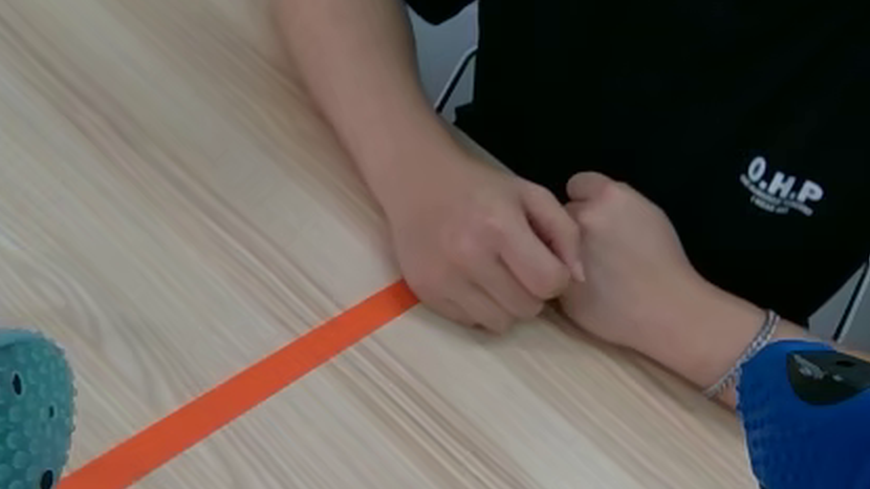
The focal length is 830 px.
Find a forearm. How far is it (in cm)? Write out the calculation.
Pixel: (344, 24)
Edge pixels: (303, 75), (407, 17)
Apparent size = √((407 - 303)² + (75 - 17)²) = 119 px
Actual size ≈ 8.4 cm
Distance = focal length · actual size / apparent size = 830 · 8.4 / 119 = 58.6 cm
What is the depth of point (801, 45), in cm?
48.8
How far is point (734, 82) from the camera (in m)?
0.516
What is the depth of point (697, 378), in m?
0.503
